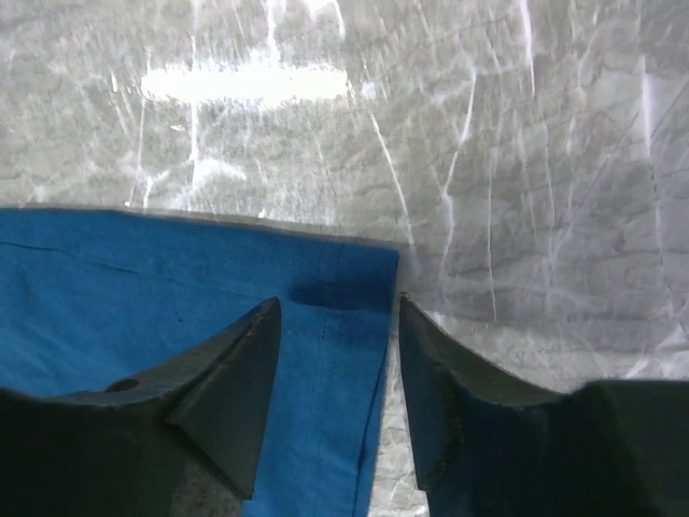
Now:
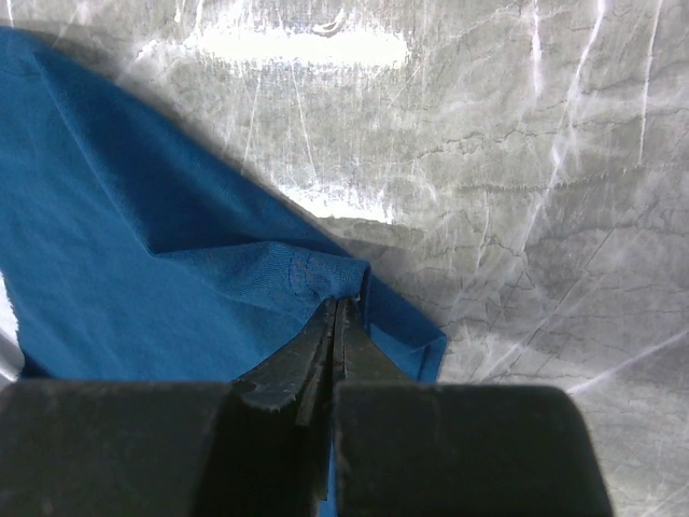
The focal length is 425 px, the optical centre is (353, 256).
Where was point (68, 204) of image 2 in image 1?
[32, 344]
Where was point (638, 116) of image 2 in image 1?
[489, 292]
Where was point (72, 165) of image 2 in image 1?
[36, 315]
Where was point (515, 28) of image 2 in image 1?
[394, 231]
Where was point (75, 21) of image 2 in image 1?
[34, 200]
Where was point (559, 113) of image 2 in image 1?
[435, 287]
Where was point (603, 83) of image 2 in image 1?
[462, 269]
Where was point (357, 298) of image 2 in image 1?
moved
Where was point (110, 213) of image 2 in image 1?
[74, 353]
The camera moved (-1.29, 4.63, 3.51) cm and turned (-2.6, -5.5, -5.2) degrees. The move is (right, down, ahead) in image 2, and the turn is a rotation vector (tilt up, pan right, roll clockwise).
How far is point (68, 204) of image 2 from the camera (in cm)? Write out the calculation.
Same point in image 1: (32, 344)
Lens distortion: small
With the camera's turn undone = (32, 344) rotated by (2.6, 5.5, 5.2) degrees = (88, 294)
Parallax in y = 294 - 204 = 90 px
Pixels from centre = 294 - 256 = 38 px
Depth = (focal length * move down - pixels from centre * move ahead) / parallax = (425 * 4.63 - 38 * 3.51) / 90 = (1967.75 - 133.38) / 90 = 1834.37 / 90 = 20.4 cm
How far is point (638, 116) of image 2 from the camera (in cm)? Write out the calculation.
Same point in image 1: (489, 292)
Lens distortion: small
With the camera's turn undone = (489, 292) rotated by (2.6, 5.5, 5.2) degrees = (532, 288)
Parallax in y = 288 - 116 = 172 px
Pixels from centre = 288 - 256 = 32 px
Depth = (focal length * move down - pixels from centre * move ahead) / parallax = (425 * 4.63 - 32 * 3.51) / 172 = (1967.75 - 112.32) / 172 = 1855.43 / 172 = 10.8 cm
